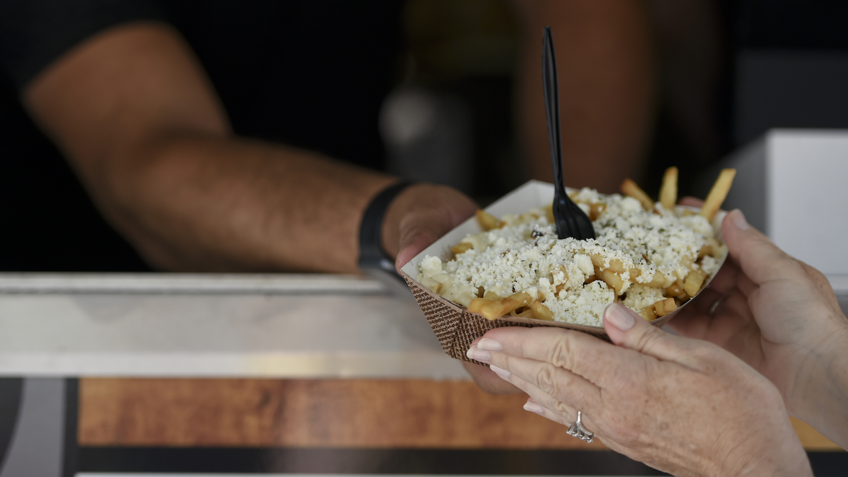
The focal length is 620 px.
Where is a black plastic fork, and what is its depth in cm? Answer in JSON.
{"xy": [562, 201], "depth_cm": 32.9}
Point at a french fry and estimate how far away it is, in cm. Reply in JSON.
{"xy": [717, 193], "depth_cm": 35.4}
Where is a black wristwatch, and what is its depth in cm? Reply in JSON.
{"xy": [376, 230], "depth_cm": 43.4}
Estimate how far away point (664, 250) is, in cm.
30.6
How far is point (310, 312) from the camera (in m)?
0.406
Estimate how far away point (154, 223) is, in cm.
61.2
